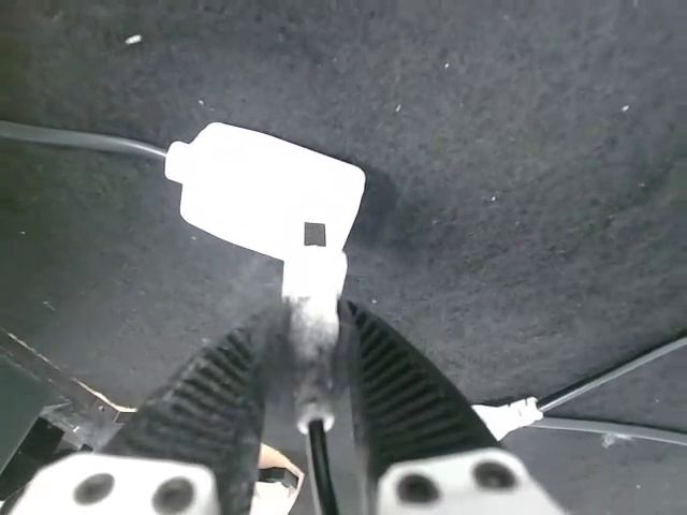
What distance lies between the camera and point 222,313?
19.2cm

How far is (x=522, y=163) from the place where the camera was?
137mm

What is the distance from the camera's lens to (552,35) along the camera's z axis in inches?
4.57

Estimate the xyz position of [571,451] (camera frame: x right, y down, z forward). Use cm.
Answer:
(10.5, 9.0, 21.9)

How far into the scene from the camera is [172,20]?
125mm

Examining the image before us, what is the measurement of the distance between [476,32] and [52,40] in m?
0.112

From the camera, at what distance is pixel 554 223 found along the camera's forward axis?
5.83 inches

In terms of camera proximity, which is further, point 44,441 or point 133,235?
point 44,441

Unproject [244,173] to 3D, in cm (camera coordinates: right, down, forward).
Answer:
(-2.6, -2.2, 13.8)

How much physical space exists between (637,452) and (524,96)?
0.582 feet

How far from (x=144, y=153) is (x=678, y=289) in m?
0.175

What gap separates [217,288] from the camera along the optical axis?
184mm

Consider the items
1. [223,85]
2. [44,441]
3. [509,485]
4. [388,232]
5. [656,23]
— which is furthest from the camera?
[44,441]

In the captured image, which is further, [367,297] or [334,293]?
[367,297]

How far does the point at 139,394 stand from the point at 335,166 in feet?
0.536

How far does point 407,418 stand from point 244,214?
0.077 metres

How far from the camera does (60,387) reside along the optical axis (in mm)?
239

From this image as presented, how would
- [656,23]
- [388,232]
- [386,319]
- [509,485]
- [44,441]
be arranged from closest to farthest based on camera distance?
1. [509,485]
2. [656,23]
3. [388,232]
4. [386,319]
5. [44,441]

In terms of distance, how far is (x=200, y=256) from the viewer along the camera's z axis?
6.91 inches

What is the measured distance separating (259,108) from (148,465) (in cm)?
9.5

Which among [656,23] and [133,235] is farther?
[133,235]

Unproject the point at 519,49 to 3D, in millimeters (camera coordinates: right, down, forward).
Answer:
(44, -49, 119)

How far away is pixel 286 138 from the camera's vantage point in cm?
14.2
